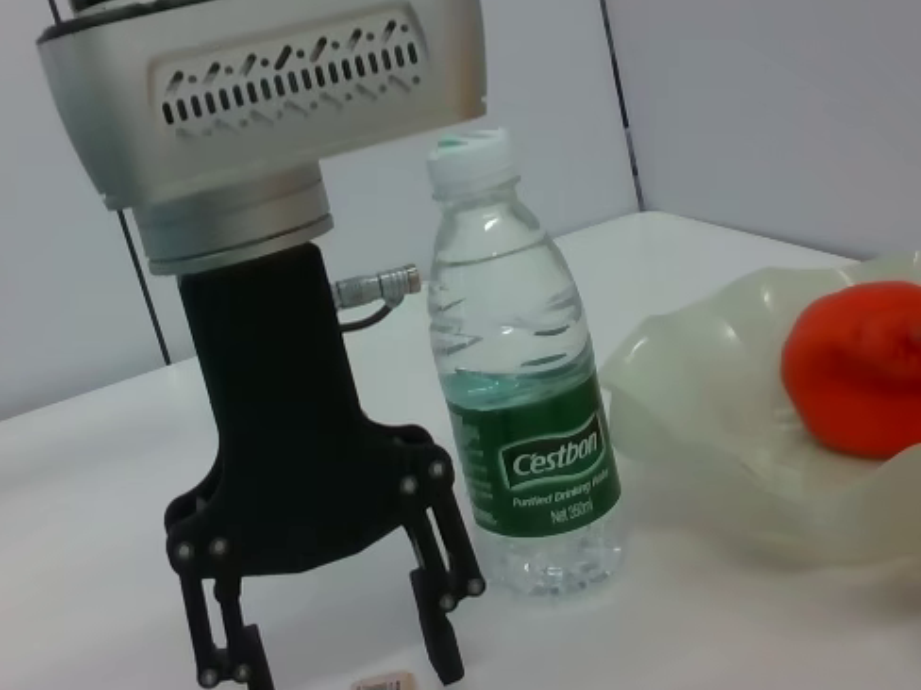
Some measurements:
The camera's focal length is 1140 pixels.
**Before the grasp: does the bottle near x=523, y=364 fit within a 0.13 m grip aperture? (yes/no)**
yes

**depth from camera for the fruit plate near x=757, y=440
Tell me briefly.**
Depth: 0.513 m.

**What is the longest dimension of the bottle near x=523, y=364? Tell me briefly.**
I'd say 0.179 m.

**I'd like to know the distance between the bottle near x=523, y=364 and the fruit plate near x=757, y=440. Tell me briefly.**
Close to 0.156 m.

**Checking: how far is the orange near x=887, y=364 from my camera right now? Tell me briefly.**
The depth is 0.456 m.

